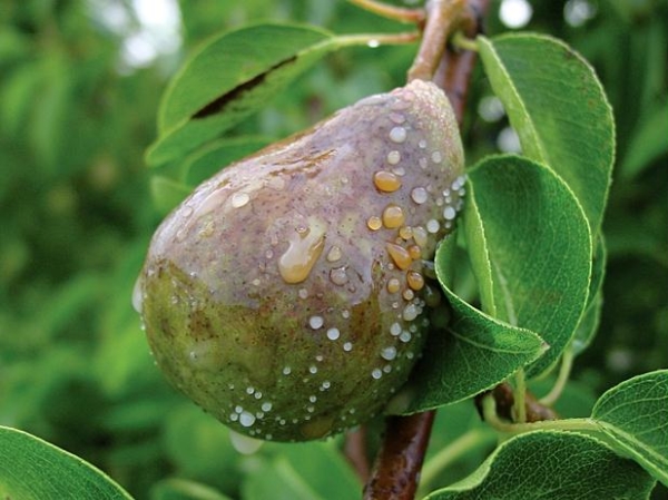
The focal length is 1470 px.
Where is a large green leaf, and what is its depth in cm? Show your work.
Pixel: (236, 80)
Edges: (147, 154), (370, 36)
Apparent span = √((370 - 147)² + (154 - 36)²) = 252 px
Physical span ≈ 5.5 cm
Depth = focal length × physical span / apparent span = 1470 × 5.5 / 252 = 32.1 cm
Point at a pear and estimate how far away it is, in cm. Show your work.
Pixel: (308, 267)
Edges: (202, 404), (445, 97)
Apparent span = √((445 - 202)² + (404 - 97)²) = 392 px
Physical span ≈ 6.8 cm
Depth = focal length × physical span / apparent span = 1470 × 6.8 / 392 = 25.5 cm
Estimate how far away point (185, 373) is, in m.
0.259
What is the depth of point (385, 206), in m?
0.257
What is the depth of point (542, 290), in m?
0.271
